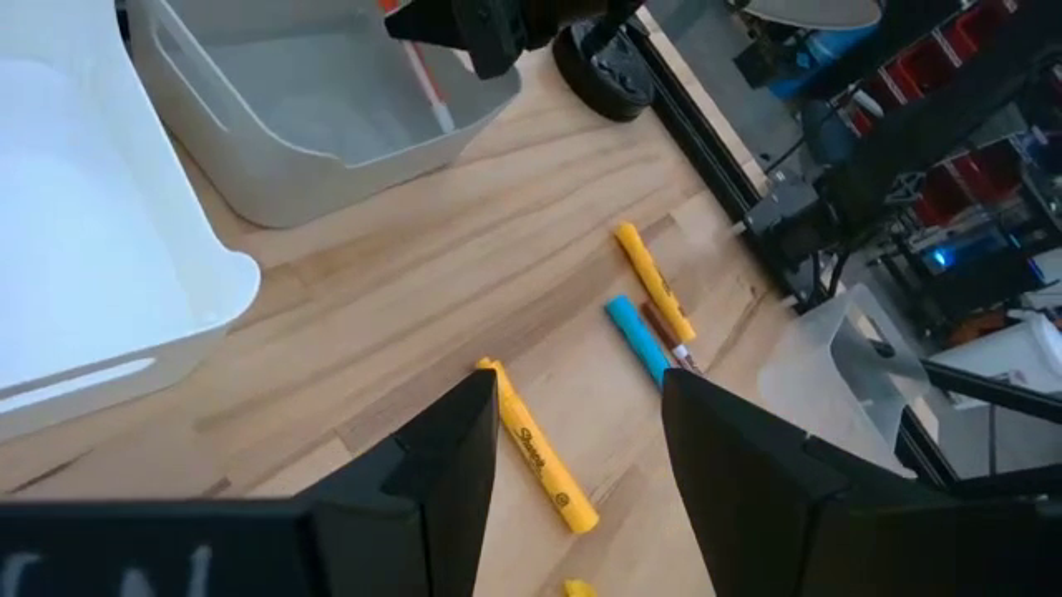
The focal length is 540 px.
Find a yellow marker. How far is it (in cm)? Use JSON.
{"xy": [666, 299], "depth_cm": 47.2}
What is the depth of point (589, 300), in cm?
43.5
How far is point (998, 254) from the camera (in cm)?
326.0
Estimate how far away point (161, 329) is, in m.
0.245
